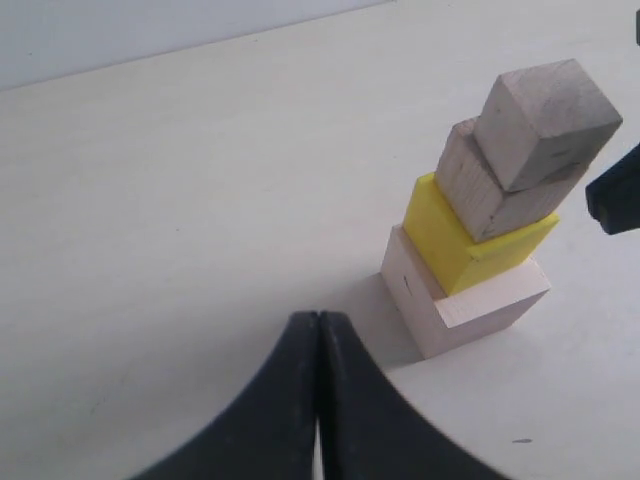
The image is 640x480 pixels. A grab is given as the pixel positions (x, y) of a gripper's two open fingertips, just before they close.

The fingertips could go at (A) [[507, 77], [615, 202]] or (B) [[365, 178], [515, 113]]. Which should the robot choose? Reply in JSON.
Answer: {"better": "A", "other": "finger_hits_object"}

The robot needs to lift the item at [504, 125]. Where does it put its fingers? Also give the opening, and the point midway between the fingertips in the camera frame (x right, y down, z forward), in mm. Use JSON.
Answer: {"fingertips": [[461, 107], [615, 177]], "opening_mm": 77, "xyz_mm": [104, -37, 239]}

